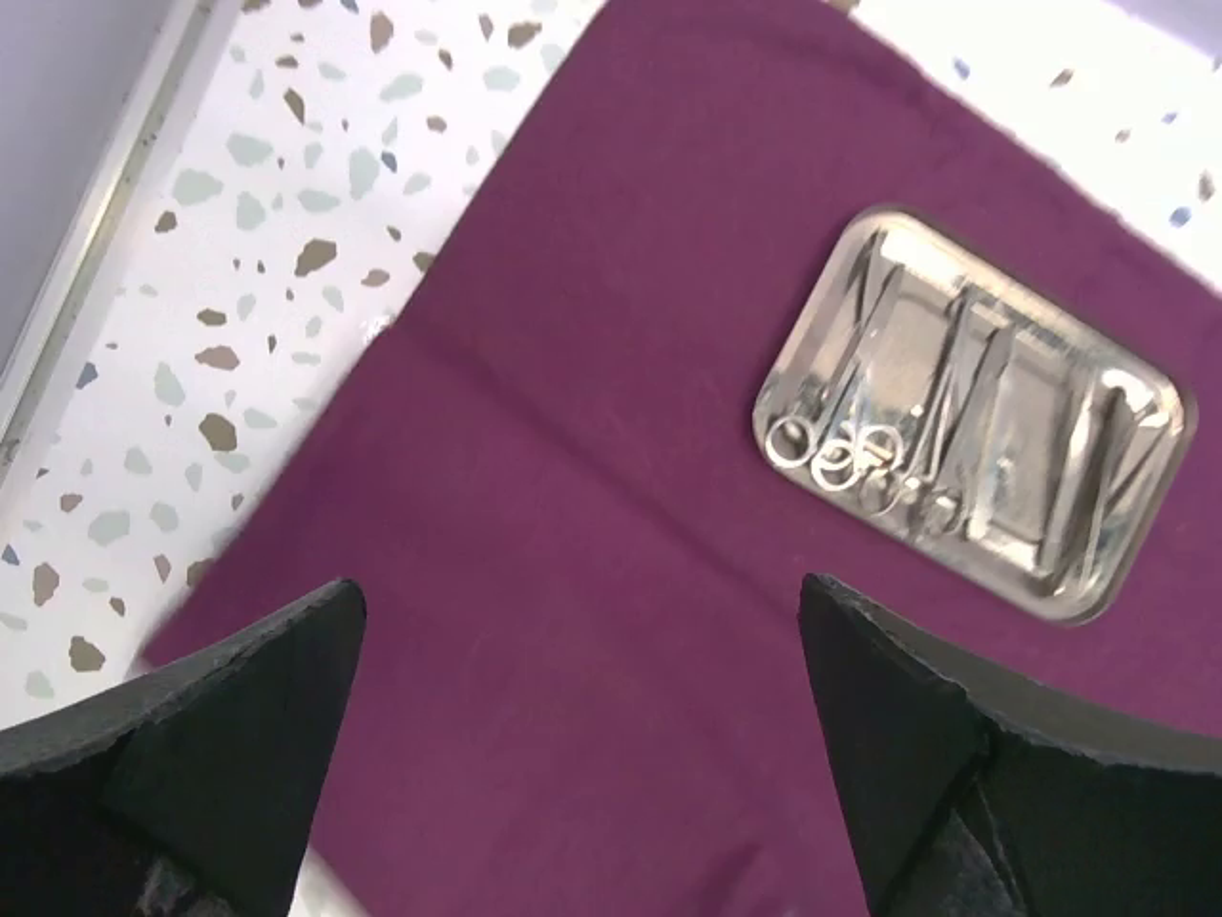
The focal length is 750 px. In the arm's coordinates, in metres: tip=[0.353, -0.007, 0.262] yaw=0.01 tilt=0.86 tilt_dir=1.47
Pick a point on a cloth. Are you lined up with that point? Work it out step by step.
Cloth: at (583, 726)
Where the gripper would land if lowered vertically: (543, 515)
Error right in the picture ≈ 0.022 m
Error up in the picture ≈ -0.114 m
Picture right, in the arm's axes = (cos(yaw), sin(yaw)) = (cos(0.01), sin(0.01)) = (1.000, 0.010)
Picture up, in the arm's axes = (-sin(yaw), cos(yaw)) = (-0.010, 1.000)
Move = error right × picture right + error up × picture up = 0.022 × (1.000, 0.010) + (-0.114) × (-0.010, 1.000) = (0.023, -0.114) m
Goal = tip + move = (0.353, -0.007) + (0.023, -0.114) = (0.376, -0.121) m
Distance to move = √(0.023² + (-0.114)²) = 0.116 m
Lined up (within 0.02 m)? 0.116 ≥ 0.02, so no
